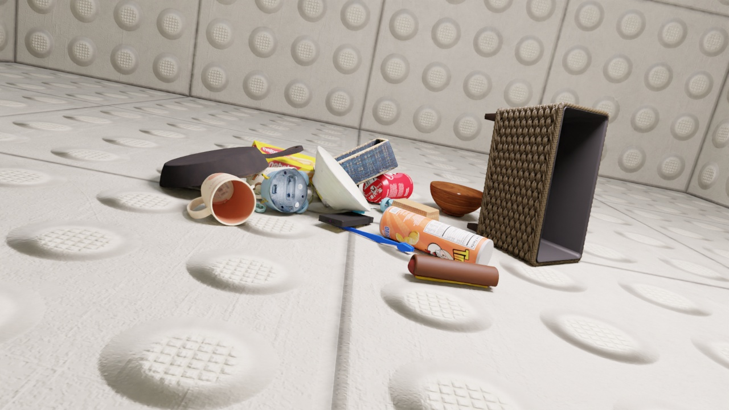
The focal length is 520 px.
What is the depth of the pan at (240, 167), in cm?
115.3
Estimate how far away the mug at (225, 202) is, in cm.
94.3
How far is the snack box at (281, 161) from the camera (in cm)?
134.8
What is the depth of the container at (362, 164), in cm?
127.0
